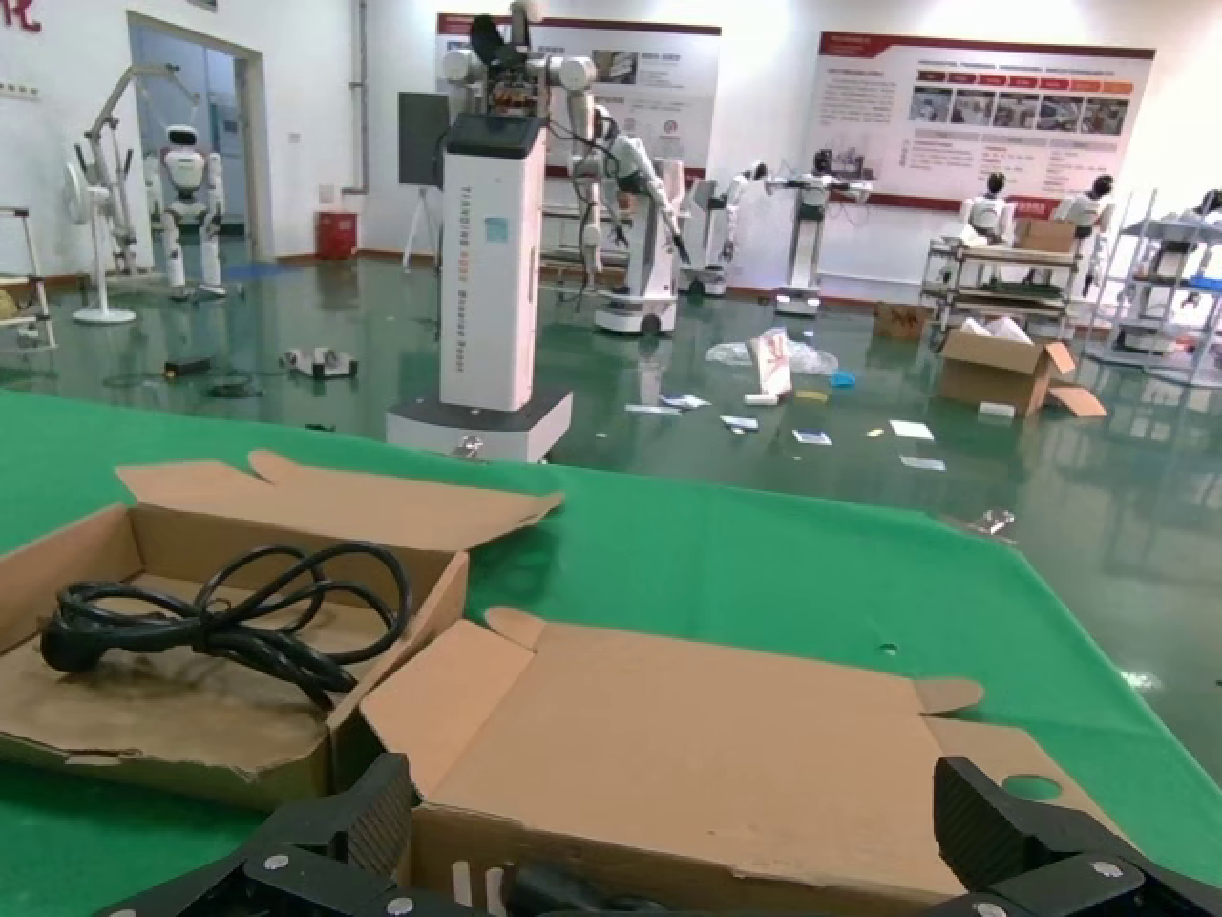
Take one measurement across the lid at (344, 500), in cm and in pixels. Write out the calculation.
Actual size: about 30.9 cm
Opposite edges: (119, 468), (527, 527)
Size in the image = sqrt((527 - 119)^2 + (527 - 468)^2) = 412 px
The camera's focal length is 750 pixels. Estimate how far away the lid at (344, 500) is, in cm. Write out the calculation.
Distance from the camera = focal length * actual size / size in the image = 750 * 30.9 / 412 = 56.2 cm
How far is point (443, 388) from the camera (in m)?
2.659
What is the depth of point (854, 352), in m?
5.770
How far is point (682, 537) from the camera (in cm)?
66.2
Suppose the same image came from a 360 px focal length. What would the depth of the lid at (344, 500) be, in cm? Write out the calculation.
Distance from the camera = focal length * actual size / size in the image = 360 * 30.9 / 412 = 27.0 cm
